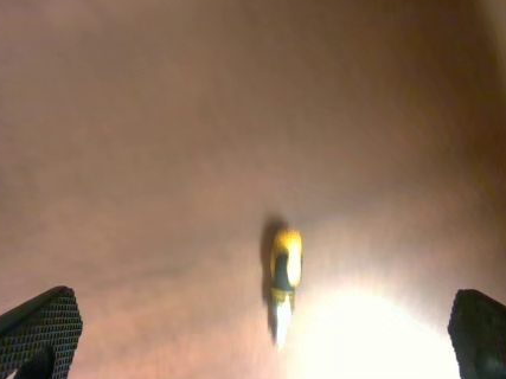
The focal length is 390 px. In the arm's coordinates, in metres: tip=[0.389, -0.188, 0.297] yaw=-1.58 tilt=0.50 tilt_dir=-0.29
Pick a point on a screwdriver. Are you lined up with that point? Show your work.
Screwdriver: at (287, 243)
Spot straight below the gripper: (220, 216)
Gap right in the picture ≈ 0.063 m
Gap up in the picture ≈ -0.024 m
Picture right, in the arm's axes = (cos(yaw), sin(yaw)) = (cos(-1.58), sin(-1.58)) = (-0.009, -1.000)
Picture up, in the arm's axes = (-sin(yaw), cos(yaw)) = (1.000, -0.009)
Move = gap right × picture right + gap up × picture up = 0.063 × (-0.009, -1.000) + (-0.024) × (1.000, -0.009) = (-0.025, -0.063) m
Goal = tip + move = (0.389, -0.188) + (-0.025, -0.063) = (0.364, -0.251) m
Distance to move = √((-0.025)² + (-0.063)²) = 0.068 m
Lined up (within 0.02 m)? 0.068 ≥ 0.02, so no
